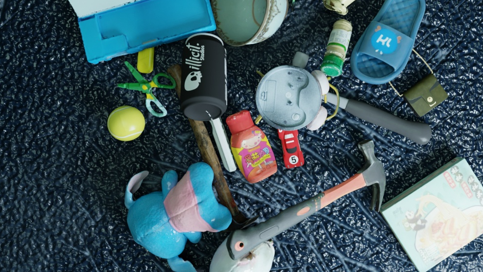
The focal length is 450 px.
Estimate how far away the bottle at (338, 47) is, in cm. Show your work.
Opposite edges: (344, 19), (329, 76)
Physical size ≈ 11.2 cm
Apparent size = √((344 - 329)² + (76 - 19)²) = 59 px
Distance = focal length × physical size / apparent size = 450 × 11.2 / 59 = 85.4 cm
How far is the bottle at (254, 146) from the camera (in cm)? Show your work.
Opposite edges: (236, 112), (263, 179)
Physical size ≈ 13.6 cm
Apparent size = √((263 - 236)² + (179 - 112)²) = 72 px
Distance = focal length × physical size / apparent size = 450 × 13.6 / 72 = 85.0 cm
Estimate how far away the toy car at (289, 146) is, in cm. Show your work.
Opposite edges: (287, 130), (295, 167)
Physical size ≈ 7.2 cm
Apparent size = √((295 - 287)² + (167 - 130)²) = 38 px
Distance = focal length × physical size / apparent size = 450 × 7.2 / 38 = 85.3 cm
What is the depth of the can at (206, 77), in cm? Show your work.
Opposite edges: (203, 33), (203, 120)
Physical size ≈ 15.8 cm
Apparent size = 120 - 33 = 87 px
Distance = focal length × physical size / apparent size = 450 × 15.8 / 87 = 81.7 cm
